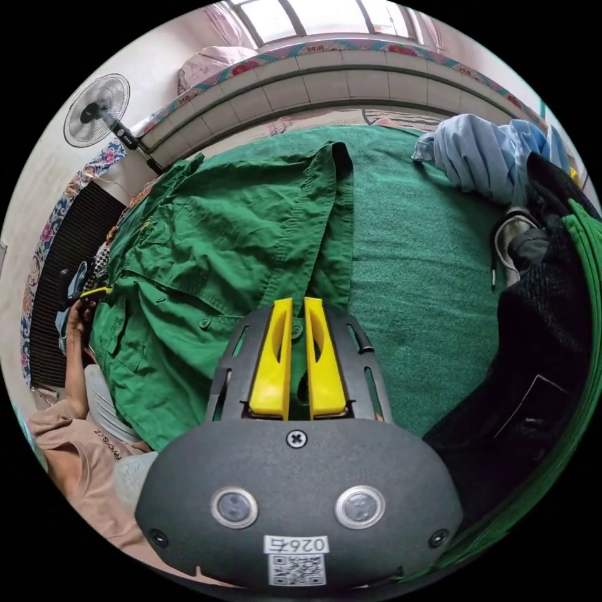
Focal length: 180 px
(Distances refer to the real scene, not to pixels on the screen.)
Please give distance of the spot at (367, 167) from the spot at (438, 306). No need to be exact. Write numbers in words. Three hundred one millimetres
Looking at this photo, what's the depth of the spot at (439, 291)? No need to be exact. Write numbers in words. One hundred ninety-six millimetres
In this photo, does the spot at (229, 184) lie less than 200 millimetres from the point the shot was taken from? Nope
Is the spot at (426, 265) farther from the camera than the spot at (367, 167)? Nope
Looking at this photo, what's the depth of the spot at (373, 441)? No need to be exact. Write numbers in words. Forty-three millimetres
